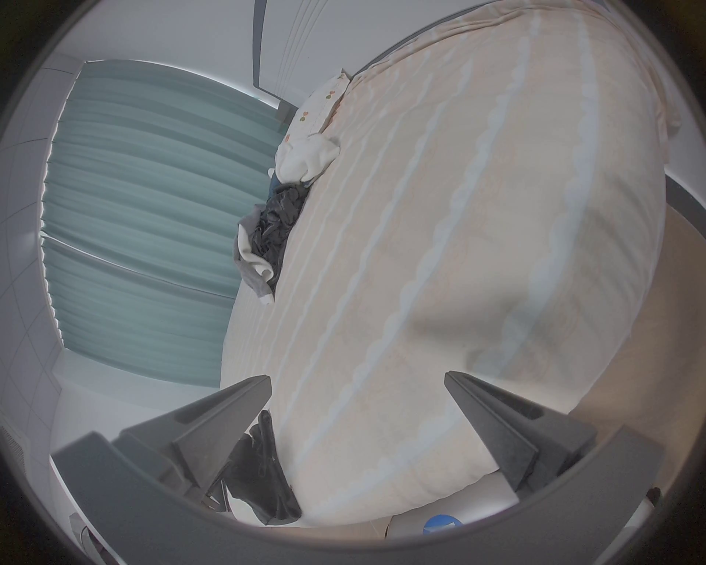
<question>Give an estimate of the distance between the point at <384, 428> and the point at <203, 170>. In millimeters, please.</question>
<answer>1807</answer>
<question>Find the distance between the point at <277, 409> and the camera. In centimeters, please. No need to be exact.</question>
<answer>29</answer>
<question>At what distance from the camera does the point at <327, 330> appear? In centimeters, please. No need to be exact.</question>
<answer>23</answer>
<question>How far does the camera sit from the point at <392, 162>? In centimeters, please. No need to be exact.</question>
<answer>21</answer>
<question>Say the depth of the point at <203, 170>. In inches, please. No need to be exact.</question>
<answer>43</answer>
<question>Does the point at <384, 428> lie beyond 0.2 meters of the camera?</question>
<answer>No</answer>
